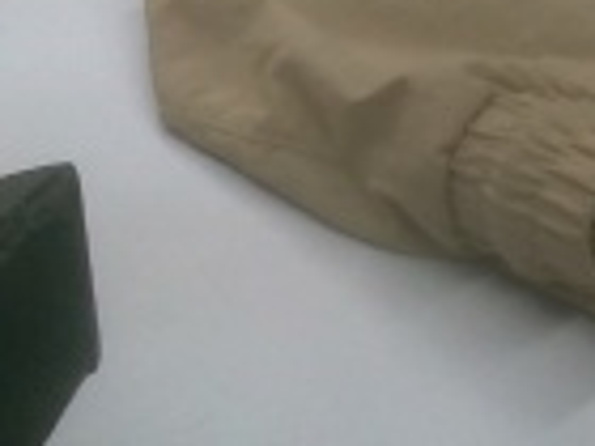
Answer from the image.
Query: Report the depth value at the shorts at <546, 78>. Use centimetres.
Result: About 25.6 cm.
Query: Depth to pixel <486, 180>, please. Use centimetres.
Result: About 22.8 cm.
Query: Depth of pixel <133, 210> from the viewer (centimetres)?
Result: About 27.8 cm.
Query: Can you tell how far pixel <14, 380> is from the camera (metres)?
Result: About 0.084 m.
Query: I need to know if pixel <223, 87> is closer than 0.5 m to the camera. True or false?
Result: True.
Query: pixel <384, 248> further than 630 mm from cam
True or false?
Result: False.
